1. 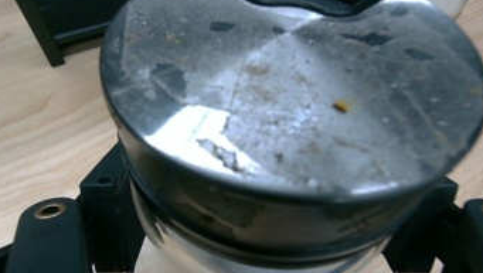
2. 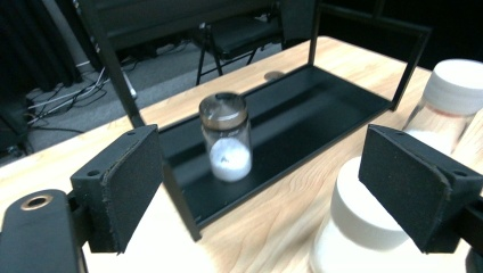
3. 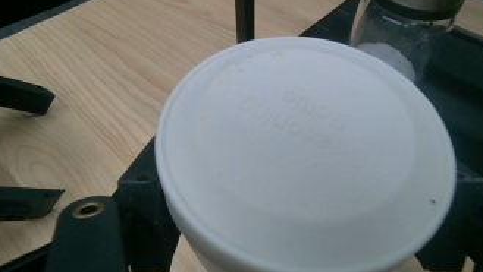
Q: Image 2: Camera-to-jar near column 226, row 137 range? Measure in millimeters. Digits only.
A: 273
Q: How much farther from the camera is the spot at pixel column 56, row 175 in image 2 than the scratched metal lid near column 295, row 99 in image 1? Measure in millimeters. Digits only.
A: 291
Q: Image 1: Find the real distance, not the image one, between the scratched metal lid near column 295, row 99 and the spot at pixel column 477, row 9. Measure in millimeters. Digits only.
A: 350
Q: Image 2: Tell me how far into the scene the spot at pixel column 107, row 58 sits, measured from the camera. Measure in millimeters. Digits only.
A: 199
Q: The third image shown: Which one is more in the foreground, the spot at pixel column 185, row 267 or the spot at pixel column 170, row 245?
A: spot at pixel column 170, row 245
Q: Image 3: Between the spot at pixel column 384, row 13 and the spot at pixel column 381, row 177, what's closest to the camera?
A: spot at pixel column 381, row 177
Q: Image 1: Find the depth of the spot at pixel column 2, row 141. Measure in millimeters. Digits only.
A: 167
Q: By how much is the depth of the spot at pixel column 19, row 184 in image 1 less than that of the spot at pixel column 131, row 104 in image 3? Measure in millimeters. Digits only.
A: 101
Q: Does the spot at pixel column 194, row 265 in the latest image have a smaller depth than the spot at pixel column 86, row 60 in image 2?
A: Yes
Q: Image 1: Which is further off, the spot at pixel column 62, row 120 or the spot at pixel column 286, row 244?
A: spot at pixel column 62, row 120
